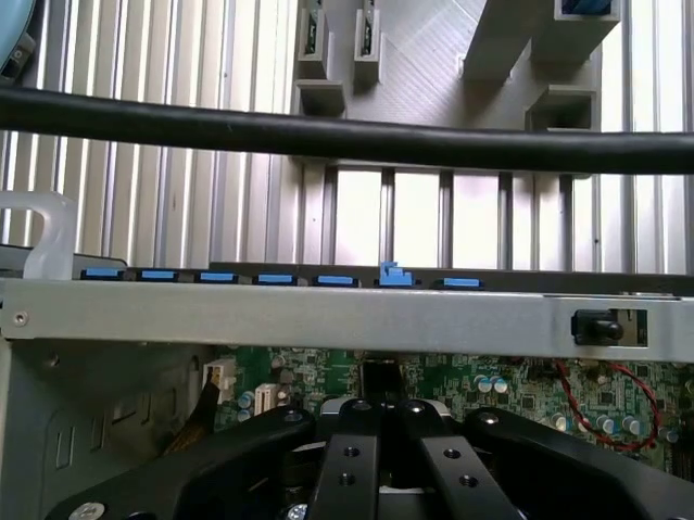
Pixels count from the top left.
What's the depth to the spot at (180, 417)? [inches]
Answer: 9.6 inches
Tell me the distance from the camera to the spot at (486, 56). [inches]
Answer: 10.3 inches
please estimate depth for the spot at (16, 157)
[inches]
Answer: 12.0 inches
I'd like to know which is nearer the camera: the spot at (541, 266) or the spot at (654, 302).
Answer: the spot at (654, 302)
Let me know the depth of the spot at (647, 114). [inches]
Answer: 11.3 inches
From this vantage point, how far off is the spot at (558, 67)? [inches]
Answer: 11.3 inches
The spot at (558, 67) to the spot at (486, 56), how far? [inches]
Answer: 2.4 inches
